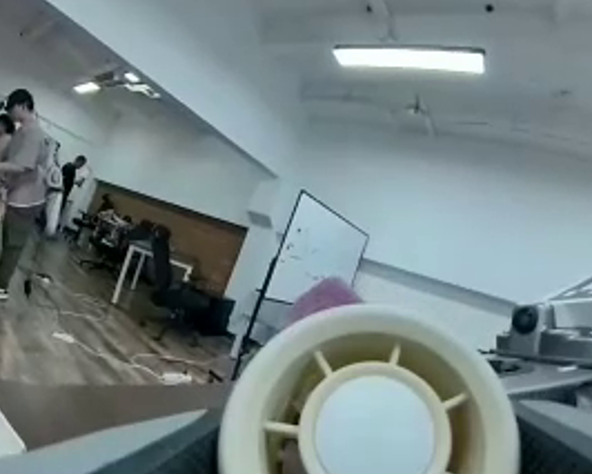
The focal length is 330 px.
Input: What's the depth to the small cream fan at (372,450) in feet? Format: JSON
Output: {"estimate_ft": 0.2}
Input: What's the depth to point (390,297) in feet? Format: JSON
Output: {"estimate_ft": 11.3}
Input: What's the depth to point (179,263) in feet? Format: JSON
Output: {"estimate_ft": 13.0}
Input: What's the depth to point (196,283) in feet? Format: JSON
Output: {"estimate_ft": 15.5}
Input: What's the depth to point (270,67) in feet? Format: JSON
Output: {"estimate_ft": 12.0}
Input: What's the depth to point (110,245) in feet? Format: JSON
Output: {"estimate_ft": 16.3}
